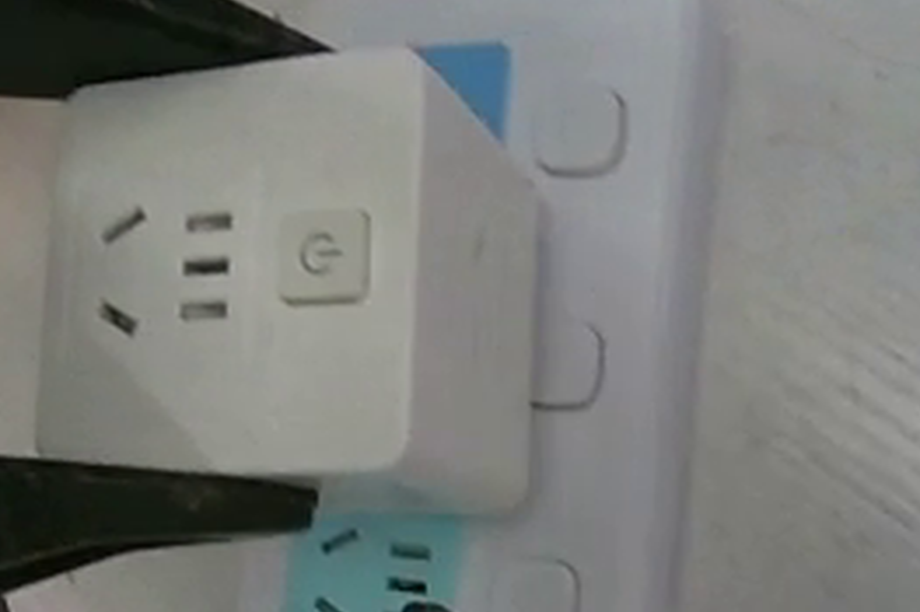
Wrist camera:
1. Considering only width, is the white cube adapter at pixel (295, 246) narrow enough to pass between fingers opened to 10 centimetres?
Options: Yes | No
Yes
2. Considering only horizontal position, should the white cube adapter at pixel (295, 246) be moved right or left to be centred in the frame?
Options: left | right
right
